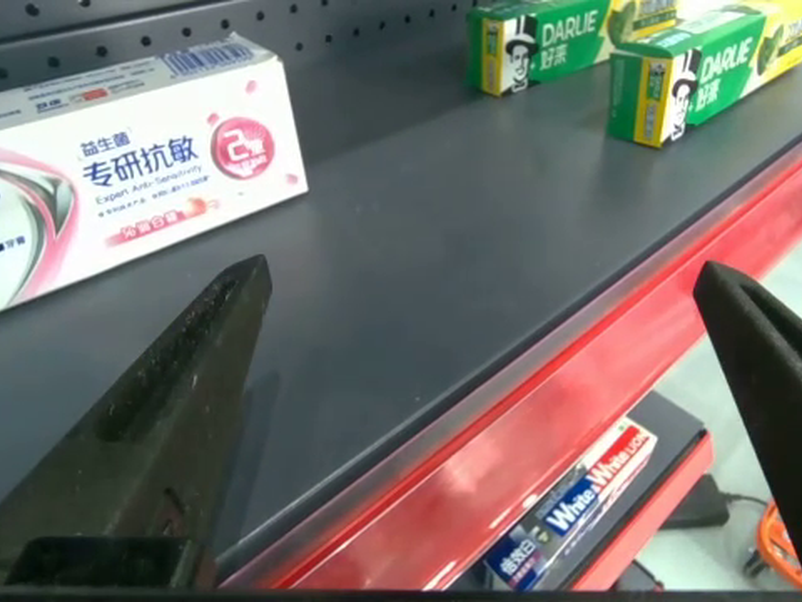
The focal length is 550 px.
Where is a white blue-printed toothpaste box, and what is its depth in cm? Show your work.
Pixel: (77, 169)
Edges: (63, 79), (109, 269)
Size in pixels = sqrt((109 - 63)**2 + (269 - 79)**2) = 195 px
Actual size ~ 8.0 cm
Distance = focal length * actual size / size in pixels = 550 * 8.0 / 195 = 22.6 cm
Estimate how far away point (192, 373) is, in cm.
9.1
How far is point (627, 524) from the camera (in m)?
0.539
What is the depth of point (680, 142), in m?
0.286
